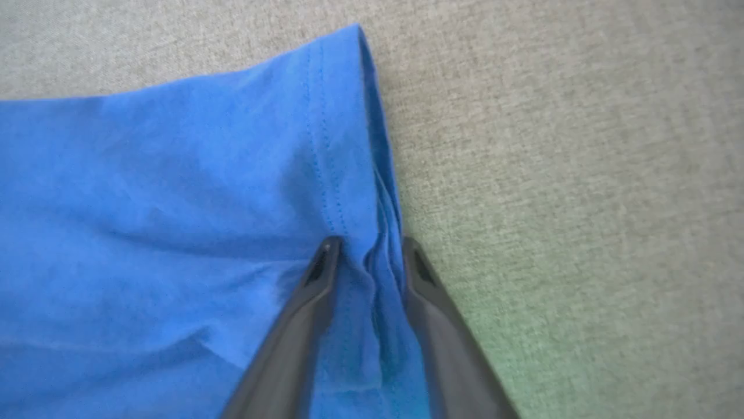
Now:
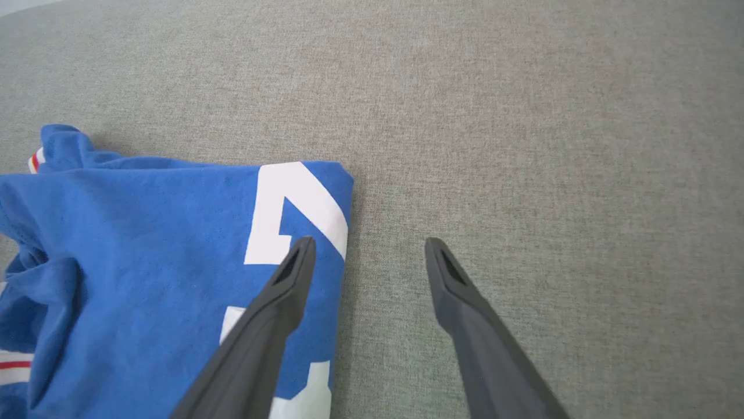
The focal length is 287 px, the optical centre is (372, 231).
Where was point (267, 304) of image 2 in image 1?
on the gripper
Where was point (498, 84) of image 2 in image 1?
out of view
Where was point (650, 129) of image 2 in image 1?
out of view
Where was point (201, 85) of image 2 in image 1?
out of view
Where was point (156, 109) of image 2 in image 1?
out of view
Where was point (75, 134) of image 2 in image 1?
out of view
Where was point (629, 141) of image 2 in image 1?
out of view
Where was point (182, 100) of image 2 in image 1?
out of view
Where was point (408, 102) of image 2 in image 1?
out of view
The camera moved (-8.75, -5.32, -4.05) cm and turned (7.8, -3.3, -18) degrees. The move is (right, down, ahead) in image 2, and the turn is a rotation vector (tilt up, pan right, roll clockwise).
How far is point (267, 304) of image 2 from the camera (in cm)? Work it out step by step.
Match in image 1: it moves with the camera, so can't triangulate
Depth: about 7.7 cm
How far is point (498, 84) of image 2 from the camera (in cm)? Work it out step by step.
Match in image 1: out of view, so can't triangulate
Depth: about 19.0 cm
